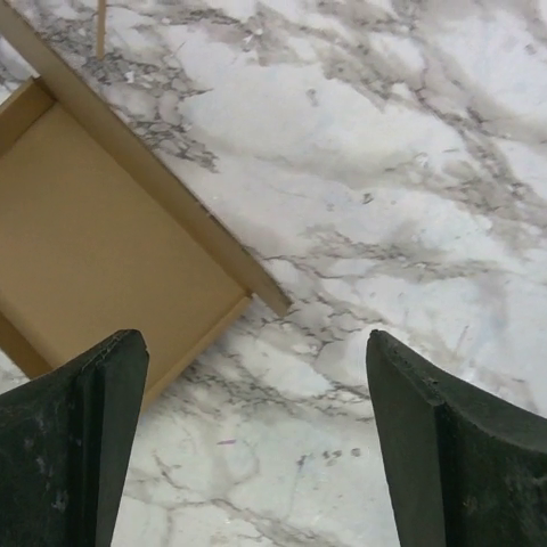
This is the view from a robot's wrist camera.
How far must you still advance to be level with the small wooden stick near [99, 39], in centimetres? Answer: About 27.0 cm along the axis.
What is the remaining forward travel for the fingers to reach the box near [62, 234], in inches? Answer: It's 6.2 in.
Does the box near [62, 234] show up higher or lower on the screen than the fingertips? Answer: In the image, the box near [62, 234] appears higher than the fingertips.
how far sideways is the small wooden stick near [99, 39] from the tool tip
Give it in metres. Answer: Probably 0.116 m left.
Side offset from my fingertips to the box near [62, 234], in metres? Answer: Roughly 0.137 m left.
